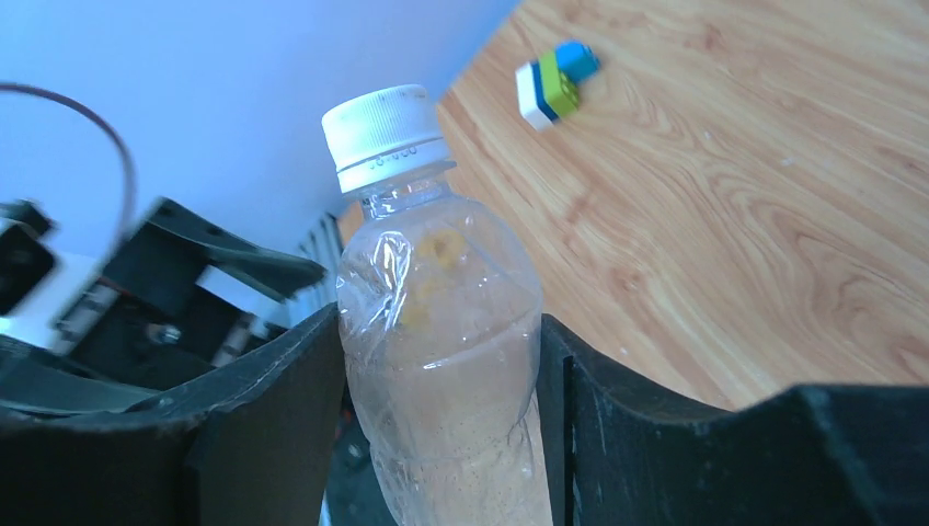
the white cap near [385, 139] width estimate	0.029 metres.
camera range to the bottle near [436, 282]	0.116 metres.
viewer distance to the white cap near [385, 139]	0.116 metres.
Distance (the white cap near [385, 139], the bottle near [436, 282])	0.037 metres.
